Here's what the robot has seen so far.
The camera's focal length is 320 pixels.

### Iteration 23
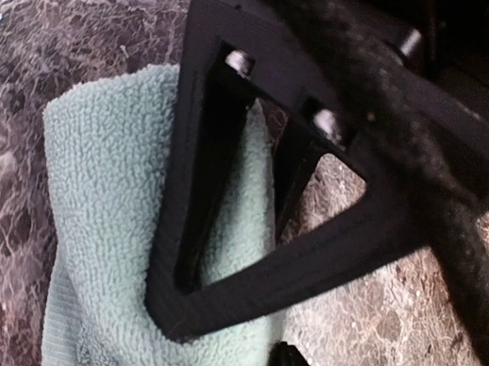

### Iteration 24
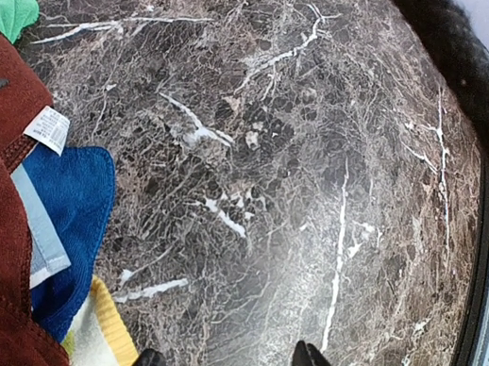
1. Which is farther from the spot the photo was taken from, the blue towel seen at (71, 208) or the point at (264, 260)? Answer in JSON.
{"answer": "point at (264, 260)"}
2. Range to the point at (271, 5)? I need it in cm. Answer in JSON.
{"answer_cm": 33.1}
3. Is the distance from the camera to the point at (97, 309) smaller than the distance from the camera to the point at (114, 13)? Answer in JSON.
{"answer": true}
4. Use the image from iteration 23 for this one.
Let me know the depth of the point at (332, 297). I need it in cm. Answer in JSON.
{"answer_cm": 13.5}
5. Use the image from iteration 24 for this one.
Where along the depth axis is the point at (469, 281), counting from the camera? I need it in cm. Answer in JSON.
{"answer_cm": 33.2}
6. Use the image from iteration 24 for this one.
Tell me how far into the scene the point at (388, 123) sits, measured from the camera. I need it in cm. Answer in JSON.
{"answer_cm": 34.3}
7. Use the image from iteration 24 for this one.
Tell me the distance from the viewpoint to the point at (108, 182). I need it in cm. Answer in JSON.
{"answer_cm": 20.6}
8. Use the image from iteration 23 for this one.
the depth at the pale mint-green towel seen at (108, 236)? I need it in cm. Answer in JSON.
{"answer_cm": 7.0}
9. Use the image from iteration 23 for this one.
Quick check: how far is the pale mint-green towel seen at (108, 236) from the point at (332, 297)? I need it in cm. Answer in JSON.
{"answer_cm": 10.4}
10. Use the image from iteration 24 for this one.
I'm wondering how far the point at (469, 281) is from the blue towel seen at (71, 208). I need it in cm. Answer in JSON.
{"answer_cm": 43.7}
